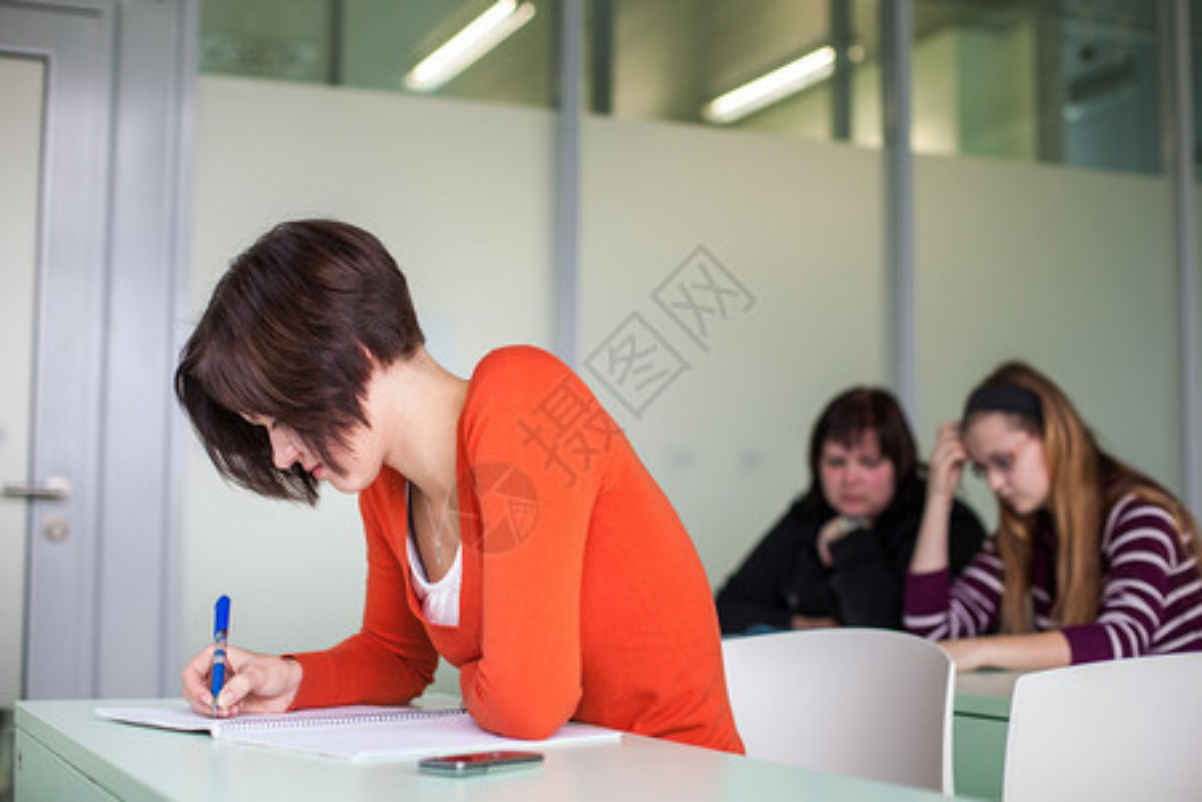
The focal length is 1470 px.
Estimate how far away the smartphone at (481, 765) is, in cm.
111.1
